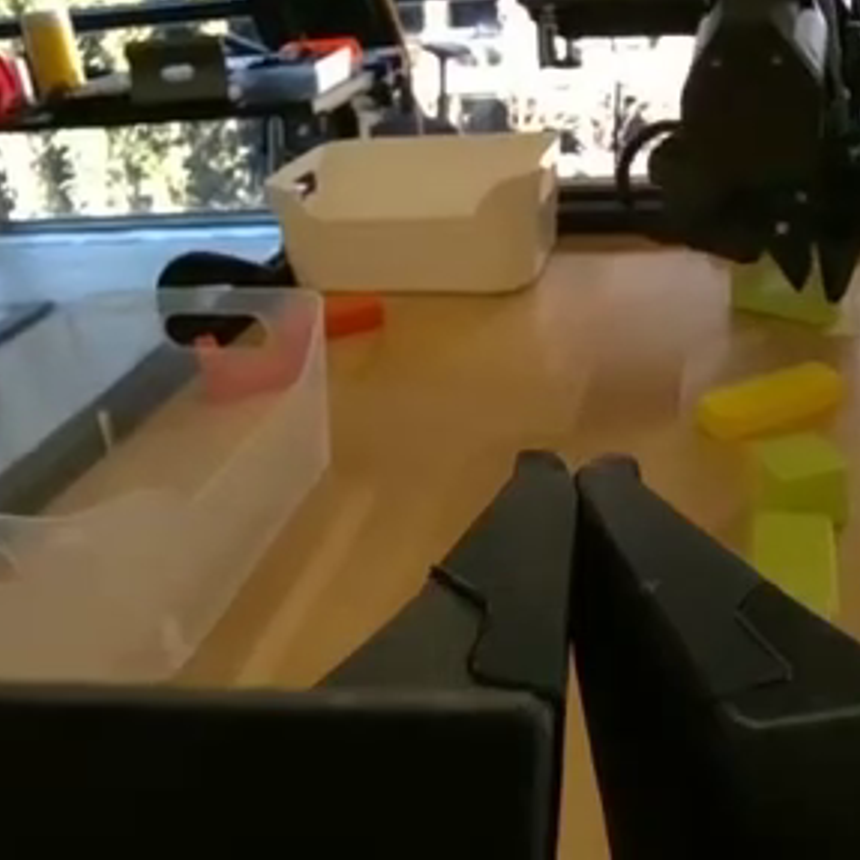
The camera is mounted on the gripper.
the depth move for the small red block at 355,310 to reach the green cube at 801,471, relative to the camera, is closer
Along the image's vertical axis, the small red block at 355,310 is displaced from the green cube at 801,471 in this direction: up.
Relative to the green cube at 801,471, the small red block at 355,310 is on the left in the image.
